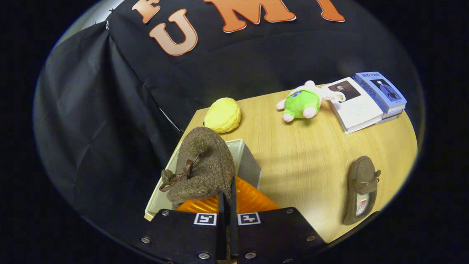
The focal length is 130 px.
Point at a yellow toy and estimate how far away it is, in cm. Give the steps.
Pixel: (223, 114)
Endpoints: (209, 108), (239, 123)
Apparent size = √((239 − 209)² + (123 − 108)²) = 34 px
Physical size ≈ 14.0 cm
Distance from the camera = focal length × physical size / apparent size = 130 × 14.0 / 34 = 53.5 cm
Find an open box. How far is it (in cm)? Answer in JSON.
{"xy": [244, 155], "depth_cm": 25.8}
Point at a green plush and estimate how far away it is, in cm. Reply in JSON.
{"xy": [302, 103], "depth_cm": 36.8}
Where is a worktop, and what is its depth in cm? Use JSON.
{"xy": [323, 153], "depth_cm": 31.3}
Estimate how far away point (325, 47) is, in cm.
40.8
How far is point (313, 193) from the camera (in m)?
0.242
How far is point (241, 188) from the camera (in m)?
0.110
